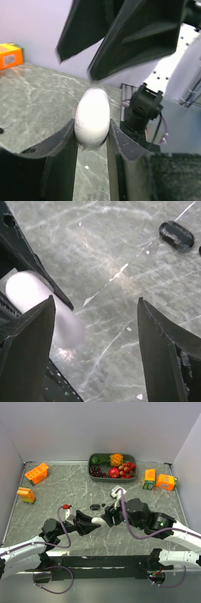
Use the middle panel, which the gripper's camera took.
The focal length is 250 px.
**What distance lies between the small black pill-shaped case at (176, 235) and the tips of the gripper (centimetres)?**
31.9 cm.

